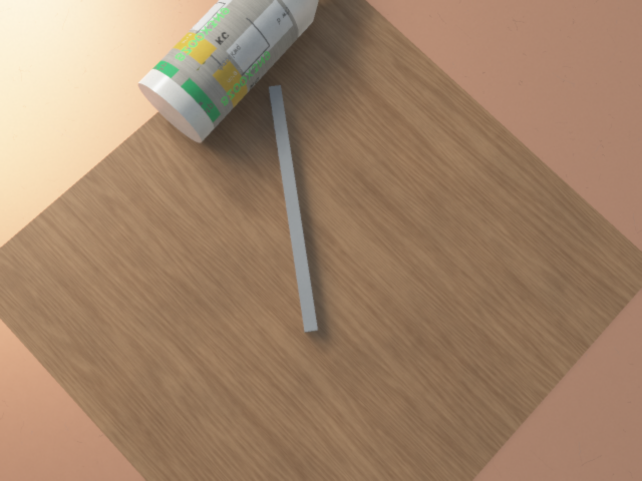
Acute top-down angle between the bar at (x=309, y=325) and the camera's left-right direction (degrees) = 81°
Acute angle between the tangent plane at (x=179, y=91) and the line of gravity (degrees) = 76°
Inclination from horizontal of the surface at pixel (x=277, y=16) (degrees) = 39°
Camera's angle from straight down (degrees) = 12°
